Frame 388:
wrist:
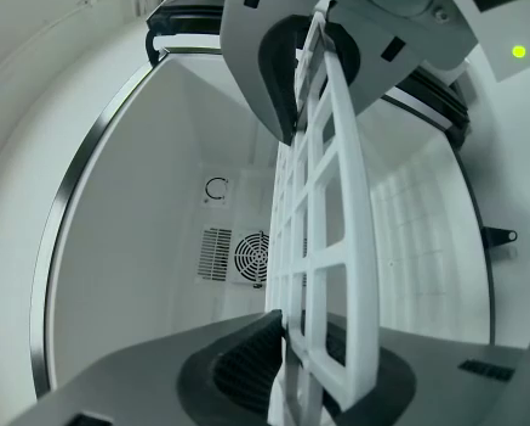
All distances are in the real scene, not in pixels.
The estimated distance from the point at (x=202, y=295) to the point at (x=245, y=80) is 11.5 inches.
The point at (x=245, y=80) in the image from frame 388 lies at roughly 3.3 inches from the camera.
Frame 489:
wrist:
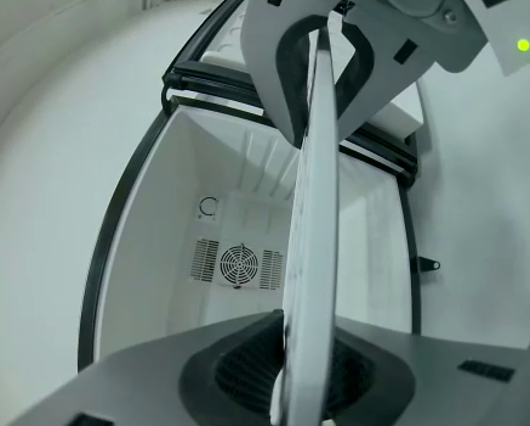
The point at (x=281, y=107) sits 3.7 inches from the camera.
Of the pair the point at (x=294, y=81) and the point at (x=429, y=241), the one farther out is the point at (x=429, y=241).
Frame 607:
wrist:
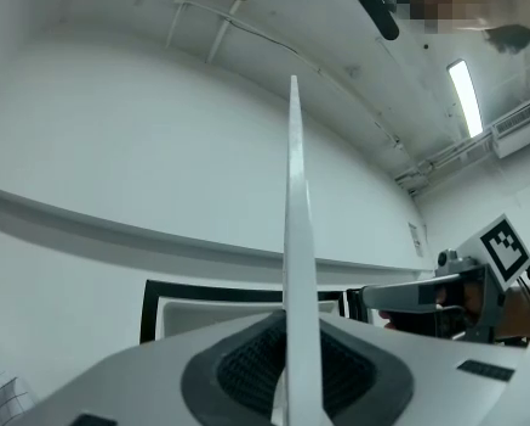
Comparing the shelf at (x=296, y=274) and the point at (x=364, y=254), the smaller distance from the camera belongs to the shelf at (x=296, y=274).
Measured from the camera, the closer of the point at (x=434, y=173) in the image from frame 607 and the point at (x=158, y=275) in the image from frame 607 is the point at (x=158, y=275) in the image from frame 607.
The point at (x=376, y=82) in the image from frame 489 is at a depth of 2.5 inches.
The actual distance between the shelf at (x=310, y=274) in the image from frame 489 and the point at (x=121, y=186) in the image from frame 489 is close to 9.5 inches.
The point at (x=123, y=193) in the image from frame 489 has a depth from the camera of 7.9 inches.
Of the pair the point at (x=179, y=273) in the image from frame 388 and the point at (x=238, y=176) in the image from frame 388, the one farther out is the point at (x=238, y=176) in the image from frame 388.
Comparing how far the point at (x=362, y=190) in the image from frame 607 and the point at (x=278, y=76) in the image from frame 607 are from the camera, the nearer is the point at (x=278, y=76) in the image from frame 607.
